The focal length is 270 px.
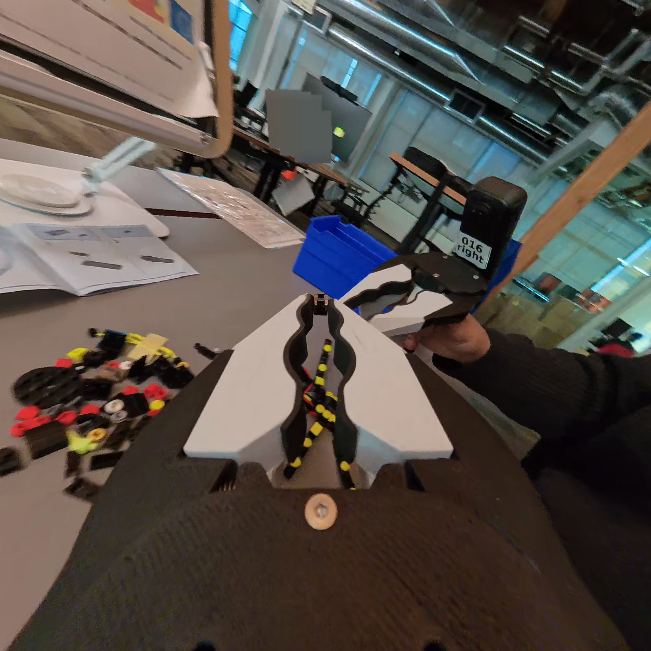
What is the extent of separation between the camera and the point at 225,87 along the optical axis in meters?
0.35

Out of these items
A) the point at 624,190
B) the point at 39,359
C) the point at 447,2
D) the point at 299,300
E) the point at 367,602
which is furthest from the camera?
the point at 624,190

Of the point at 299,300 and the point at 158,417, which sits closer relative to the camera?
the point at 158,417

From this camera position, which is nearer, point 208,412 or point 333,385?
point 208,412

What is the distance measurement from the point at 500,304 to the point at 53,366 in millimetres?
4776

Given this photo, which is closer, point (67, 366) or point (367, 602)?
point (367, 602)

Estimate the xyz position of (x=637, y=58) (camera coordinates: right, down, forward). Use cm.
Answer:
(271.6, -232.6, 238.0)

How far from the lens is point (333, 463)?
244 millimetres

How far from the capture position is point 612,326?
342.2cm

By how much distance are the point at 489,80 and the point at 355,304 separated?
5737mm

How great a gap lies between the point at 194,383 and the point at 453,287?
24.6 cm

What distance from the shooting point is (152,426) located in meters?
0.07

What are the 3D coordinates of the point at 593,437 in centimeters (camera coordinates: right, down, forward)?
(31.9, 13.4, 32.5)

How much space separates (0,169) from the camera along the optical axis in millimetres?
306

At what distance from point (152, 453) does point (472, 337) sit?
321 millimetres

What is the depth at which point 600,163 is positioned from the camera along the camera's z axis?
6.919ft

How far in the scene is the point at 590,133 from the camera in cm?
309.7

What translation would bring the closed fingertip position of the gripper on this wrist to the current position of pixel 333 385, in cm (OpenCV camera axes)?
(1.0, 8.6, 17.5)

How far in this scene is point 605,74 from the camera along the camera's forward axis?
2.78 meters

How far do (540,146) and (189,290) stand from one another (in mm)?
6890

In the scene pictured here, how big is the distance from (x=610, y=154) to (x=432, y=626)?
3250mm

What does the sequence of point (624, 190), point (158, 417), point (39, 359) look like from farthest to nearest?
1. point (624, 190)
2. point (39, 359)
3. point (158, 417)

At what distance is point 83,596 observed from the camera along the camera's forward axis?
0.04m

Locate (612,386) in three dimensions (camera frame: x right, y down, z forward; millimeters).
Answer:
(349, 74, 332)

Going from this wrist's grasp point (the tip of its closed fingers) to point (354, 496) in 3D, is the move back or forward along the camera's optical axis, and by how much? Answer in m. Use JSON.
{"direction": "back", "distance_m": 0.100}

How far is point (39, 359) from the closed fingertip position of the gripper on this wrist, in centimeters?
20.3

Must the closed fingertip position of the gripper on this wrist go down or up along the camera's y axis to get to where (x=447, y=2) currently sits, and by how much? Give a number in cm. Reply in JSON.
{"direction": "up", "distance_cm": 403.6}
